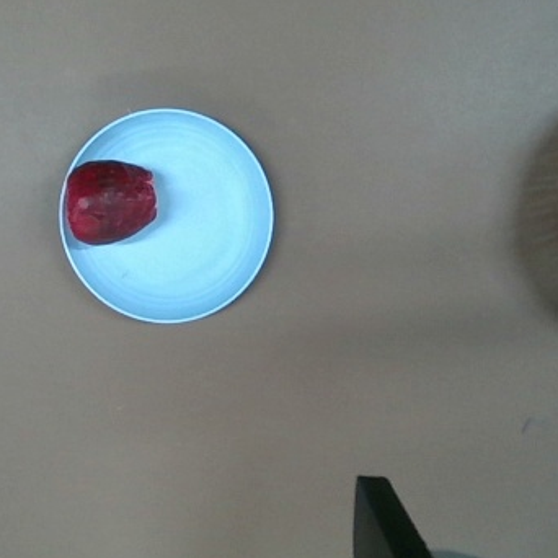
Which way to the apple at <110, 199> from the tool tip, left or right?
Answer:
Left, that's it.
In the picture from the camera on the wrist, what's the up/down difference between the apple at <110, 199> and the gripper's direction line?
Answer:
Roughly 9.3 centimetres up.
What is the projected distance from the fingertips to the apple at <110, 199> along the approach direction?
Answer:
38.8 centimetres ahead.
